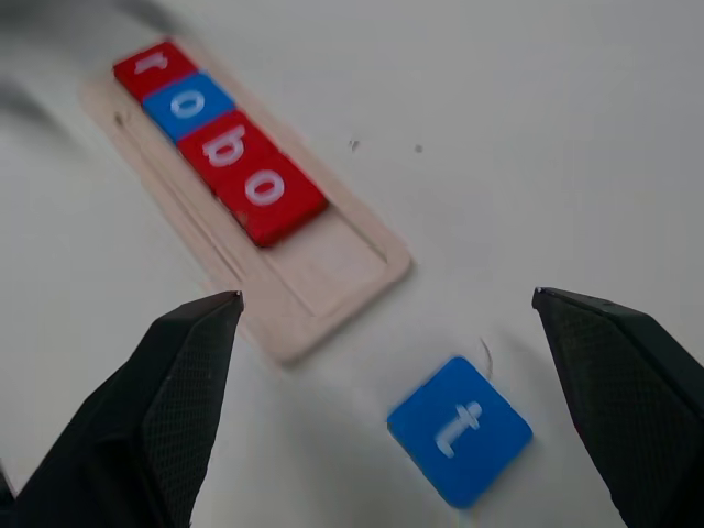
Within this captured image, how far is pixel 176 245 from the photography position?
182 mm

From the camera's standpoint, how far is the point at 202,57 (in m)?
0.235

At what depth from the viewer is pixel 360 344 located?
162mm

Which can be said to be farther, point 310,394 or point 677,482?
point 310,394

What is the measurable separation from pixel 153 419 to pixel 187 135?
15.8 centimetres

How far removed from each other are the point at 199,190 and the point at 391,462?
13.3 centimetres

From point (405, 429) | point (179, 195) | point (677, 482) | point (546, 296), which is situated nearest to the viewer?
point (677, 482)

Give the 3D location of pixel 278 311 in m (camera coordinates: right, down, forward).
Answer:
(-0.026, 0.019, 0.167)

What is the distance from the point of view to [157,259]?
7.12 inches

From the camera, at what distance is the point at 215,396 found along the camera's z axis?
85 mm

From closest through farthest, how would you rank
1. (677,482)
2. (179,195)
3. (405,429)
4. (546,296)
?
(677,482)
(546,296)
(405,429)
(179,195)

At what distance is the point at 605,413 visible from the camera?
0.252 ft

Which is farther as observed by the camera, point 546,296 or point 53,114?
point 53,114

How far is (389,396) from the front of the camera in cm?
15.3

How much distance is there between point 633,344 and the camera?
7.0 cm

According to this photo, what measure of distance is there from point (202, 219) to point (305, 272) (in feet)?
0.165

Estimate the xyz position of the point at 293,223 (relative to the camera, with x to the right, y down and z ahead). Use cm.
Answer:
(-2.1, -1.6, 17.3)

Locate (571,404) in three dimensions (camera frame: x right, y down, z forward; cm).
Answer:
(4.7, 3.0, 9.0)

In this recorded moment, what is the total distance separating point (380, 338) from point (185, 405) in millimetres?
101

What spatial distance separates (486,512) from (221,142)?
0.172 metres

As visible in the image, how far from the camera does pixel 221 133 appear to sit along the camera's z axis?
191 millimetres

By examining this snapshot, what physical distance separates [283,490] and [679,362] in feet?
0.386

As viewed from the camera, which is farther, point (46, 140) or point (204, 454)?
point (46, 140)
